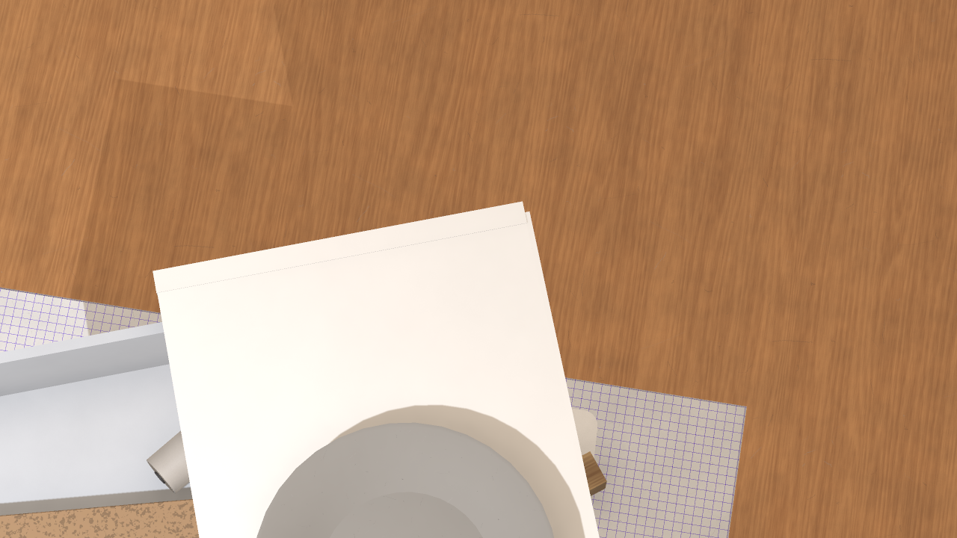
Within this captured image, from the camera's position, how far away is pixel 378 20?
3.321 meters

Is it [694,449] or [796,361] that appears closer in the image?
[694,449]

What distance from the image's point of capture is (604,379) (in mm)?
3193

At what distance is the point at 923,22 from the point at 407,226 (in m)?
1.508

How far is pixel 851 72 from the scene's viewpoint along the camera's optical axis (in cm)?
330.3

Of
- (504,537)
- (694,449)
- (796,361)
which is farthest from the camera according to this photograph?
(796,361)

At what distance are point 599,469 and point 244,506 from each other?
58.8 cm

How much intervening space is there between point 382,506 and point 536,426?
122mm

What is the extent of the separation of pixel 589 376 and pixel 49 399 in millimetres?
1226

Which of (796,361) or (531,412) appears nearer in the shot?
(531,412)

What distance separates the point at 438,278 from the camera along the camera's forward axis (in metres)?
1.950

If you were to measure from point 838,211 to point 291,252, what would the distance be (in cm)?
141.5

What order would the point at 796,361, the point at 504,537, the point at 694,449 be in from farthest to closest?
the point at 796,361 → the point at 694,449 → the point at 504,537

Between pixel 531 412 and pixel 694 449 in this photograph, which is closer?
pixel 531 412

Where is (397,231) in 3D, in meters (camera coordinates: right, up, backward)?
(-0.058, 0.027, -1.960)

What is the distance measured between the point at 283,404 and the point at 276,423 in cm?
1.4

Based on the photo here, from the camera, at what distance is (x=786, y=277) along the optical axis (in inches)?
127.14

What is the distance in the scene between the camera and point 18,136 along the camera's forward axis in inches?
129.04

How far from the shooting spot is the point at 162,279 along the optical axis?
1.949 m

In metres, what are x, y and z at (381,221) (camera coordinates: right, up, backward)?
(-0.115, 0.056, -3.248)

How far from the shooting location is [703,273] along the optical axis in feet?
10.599

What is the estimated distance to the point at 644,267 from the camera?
3.233 metres

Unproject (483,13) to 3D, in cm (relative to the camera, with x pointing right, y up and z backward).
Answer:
(0.6, 31.0, -332.4)
